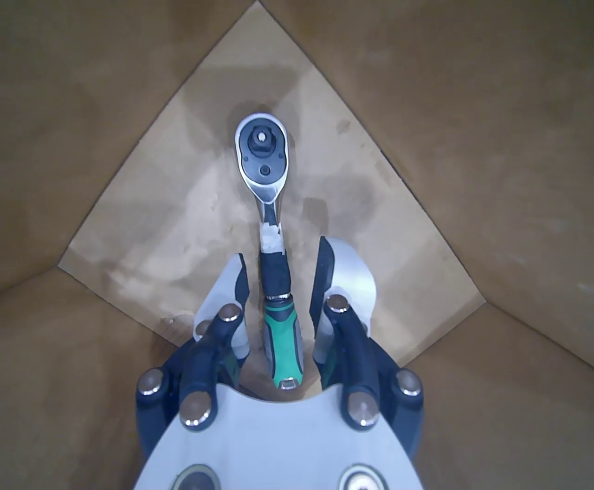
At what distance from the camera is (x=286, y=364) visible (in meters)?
0.169

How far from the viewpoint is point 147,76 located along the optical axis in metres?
0.097

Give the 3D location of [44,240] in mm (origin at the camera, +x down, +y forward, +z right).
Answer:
(-6, 122, -144)

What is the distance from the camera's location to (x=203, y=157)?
14.4 cm

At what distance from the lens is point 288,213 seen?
0.529 ft

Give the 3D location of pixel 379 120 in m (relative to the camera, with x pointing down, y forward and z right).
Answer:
(-0.074, 0.125, 0.051)

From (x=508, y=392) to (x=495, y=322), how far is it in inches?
2.30

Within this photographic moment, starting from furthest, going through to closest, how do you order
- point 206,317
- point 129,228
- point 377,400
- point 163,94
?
1. point 129,228
2. point 163,94
3. point 206,317
4. point 377,400

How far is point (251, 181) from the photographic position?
0.433 ft

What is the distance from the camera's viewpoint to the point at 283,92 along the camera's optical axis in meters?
0.136

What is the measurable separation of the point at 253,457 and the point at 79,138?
13.4 cm

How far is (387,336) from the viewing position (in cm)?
20.7

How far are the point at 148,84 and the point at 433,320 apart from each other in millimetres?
271

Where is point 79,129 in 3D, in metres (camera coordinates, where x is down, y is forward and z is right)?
(-0.050, 0.087, -0.089)

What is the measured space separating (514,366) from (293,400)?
0.615 feet

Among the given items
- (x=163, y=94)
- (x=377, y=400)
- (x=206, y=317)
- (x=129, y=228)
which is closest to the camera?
(x=377, y=400)

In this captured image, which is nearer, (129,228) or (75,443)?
(75,443)

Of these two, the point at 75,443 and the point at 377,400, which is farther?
the point at 75,443

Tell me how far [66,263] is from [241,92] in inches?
6.78

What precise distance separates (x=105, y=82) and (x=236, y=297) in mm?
102

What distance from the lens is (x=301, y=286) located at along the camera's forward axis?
18.1cm

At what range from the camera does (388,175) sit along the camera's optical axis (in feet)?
0.522
